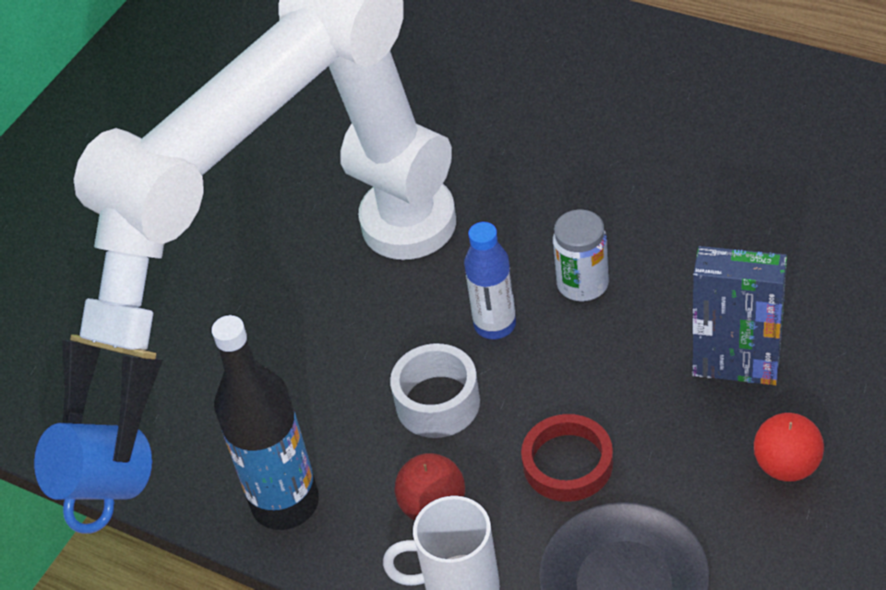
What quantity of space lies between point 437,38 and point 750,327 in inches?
28.29

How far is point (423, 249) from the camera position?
6.639 ft

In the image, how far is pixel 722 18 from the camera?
3359 mm

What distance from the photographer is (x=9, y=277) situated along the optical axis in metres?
2.091

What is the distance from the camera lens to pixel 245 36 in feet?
7.675

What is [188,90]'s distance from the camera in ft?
7.477

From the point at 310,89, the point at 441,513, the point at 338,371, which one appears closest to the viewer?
the point at 441,513

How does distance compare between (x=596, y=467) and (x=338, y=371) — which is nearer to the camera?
(x=596, y=467)

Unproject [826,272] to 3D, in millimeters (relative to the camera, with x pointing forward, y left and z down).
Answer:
(1952, -447, -26)

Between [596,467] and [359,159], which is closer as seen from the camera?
[596,467]

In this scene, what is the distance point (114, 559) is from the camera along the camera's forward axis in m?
2.689

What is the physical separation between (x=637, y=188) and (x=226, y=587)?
100.1 centimetres

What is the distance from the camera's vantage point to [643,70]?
2206 millimetres

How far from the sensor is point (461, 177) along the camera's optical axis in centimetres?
211.7

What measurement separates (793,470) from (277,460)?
0.533 meters

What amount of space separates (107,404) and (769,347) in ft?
2.483

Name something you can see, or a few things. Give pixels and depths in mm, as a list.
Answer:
- mug [89, 468]: 1682 mm
- bottle [262, 433]: 1672 mm

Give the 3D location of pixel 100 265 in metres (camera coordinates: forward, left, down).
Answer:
(2.087, 0.427, -0.037)
